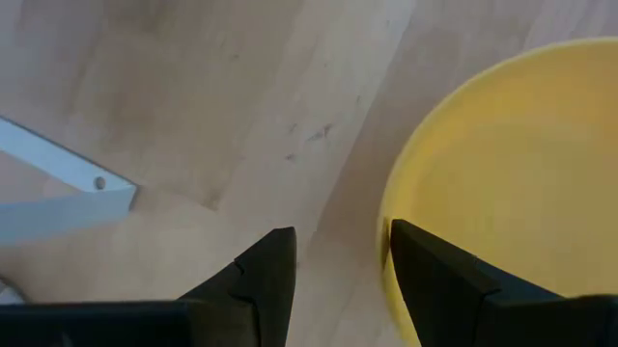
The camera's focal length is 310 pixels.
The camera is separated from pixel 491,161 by 12.9 cm.
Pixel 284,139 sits 14.5 cm from the camera.
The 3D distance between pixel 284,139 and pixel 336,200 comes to 3.7 cm.
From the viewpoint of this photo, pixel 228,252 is 15.1 cm away.
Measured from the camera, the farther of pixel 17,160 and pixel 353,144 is pixel 17,160.
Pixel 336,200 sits 14.3 cm from the camera.
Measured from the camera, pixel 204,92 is 15.0 cm away.
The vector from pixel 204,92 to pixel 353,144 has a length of 7.6 cm.
